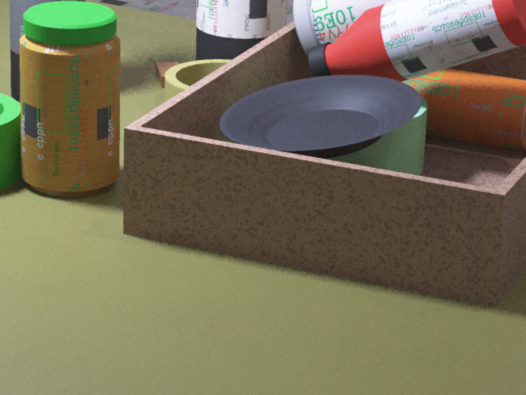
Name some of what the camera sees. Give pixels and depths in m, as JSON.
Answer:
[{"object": "plate", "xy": [321, 114], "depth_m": 1.378}]

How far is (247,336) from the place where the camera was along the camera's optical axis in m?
1.164

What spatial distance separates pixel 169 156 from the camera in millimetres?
1275

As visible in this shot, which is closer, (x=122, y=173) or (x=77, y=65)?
(x=77, y=65)

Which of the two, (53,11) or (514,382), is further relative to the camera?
(53,11)

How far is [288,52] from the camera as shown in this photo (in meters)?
1.515

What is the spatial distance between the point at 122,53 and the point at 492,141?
14.93 inches

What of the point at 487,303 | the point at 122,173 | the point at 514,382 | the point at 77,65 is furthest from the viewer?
the point at 122,173

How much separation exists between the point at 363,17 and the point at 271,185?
21.8 cm

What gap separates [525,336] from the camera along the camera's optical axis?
3.862ft

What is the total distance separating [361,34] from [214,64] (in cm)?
21.7

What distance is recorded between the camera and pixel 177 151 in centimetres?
127.1

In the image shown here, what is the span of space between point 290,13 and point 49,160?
12.798 ft

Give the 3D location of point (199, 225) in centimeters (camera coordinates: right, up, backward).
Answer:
(-4.2, -1.9, -128.3)

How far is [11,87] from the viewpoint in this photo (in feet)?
5.145

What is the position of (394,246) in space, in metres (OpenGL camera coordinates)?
(0.083, -0.031, -1.230)

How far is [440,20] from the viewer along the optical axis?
1380 mm

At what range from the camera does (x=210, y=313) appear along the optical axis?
3.914ft
